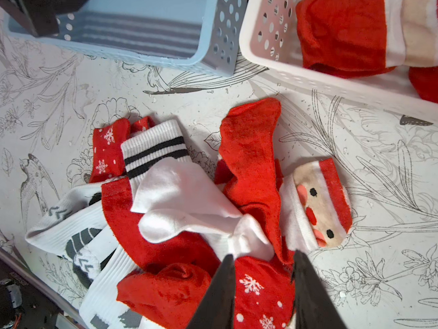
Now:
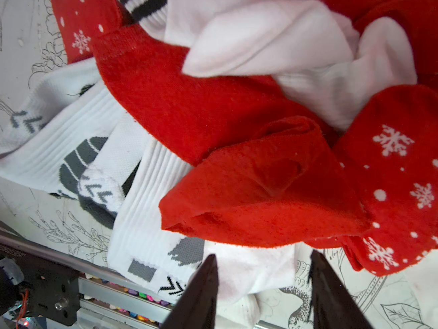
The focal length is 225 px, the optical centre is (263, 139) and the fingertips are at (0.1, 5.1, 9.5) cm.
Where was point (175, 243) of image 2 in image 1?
[124, 311]
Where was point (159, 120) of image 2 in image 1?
[126, 239]
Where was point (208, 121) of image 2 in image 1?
[151, 247]
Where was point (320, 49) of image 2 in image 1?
[213, 227]
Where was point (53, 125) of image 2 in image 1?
[70, 218]
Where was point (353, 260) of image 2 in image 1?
out of view
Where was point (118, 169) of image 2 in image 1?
[101, 252]
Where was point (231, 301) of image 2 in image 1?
out of view
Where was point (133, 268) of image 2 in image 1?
[94, 321]
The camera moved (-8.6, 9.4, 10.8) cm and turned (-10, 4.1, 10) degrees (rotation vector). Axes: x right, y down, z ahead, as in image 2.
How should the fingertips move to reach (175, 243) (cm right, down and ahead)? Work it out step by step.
Match in image 1: (124, 311)
Lens distortion: small, but non-square pixels can throw off triangulation
Estimated depth ≈ 19.2 cm
Right of the camera ≈ -7.5 cm
Down from the camera ≈ 8.3 cm
From the fingertips = (right, down, depth) − fingertips = (-7.5, 8.3, 19.2) − (0.1, 5.1, 9.5) = (-7.6, 3.2, 9.7) cm
Between the fingers? no
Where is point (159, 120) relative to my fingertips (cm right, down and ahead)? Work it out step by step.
Match in image 1: (126, 239)
Lens distortion: small, but non-square pixels can throw off triangulation
Estimated depth ≈ 13.9 cm
Right of the camera = (x − centre x) × depth / focal length = (159 − 263) × 13.9 / 225 = -6.4 cm
Down from the camera = (y − centre y) × depth / focal length = (120 − 139) × 13.9 / 225 = -1.2 cm
From the fingertips = (right, down, depth) − fingertips = (-6.4, -1.2, 13.9) − (0.1, 5.1, 9.5) = (-6.5, -6.3, 4.4) cm
Between the fingers? no
